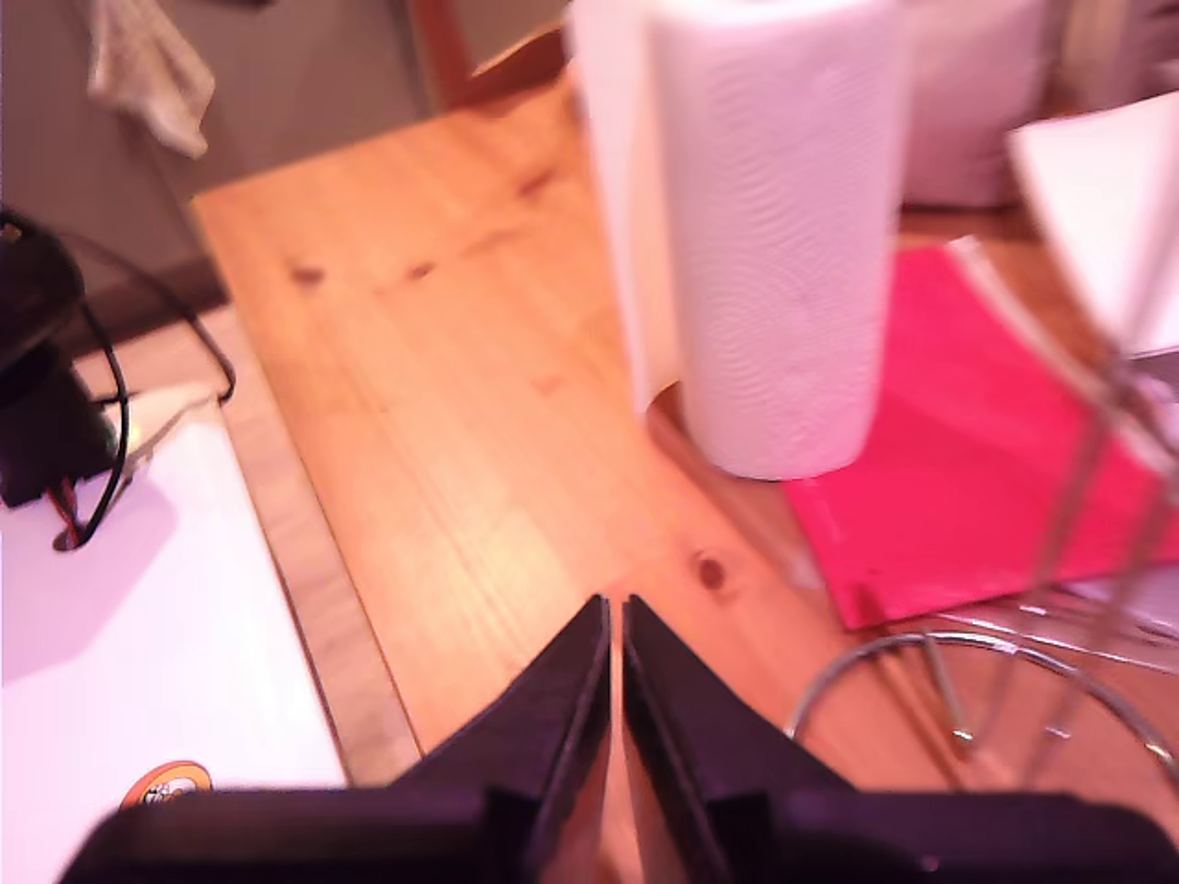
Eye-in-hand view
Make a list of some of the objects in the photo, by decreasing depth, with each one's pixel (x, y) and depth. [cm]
1. beige cloth: [142, 67]; 126.9 cm
2. white paper sheet: [1089, 183]; 44.6 cm
3. red folder: [953, 490]; 37.9 cm
4. white paper sheet: [172, 636]; 37.4 cm
5. white paper towel roll: [782, 122]; 28.4 cm

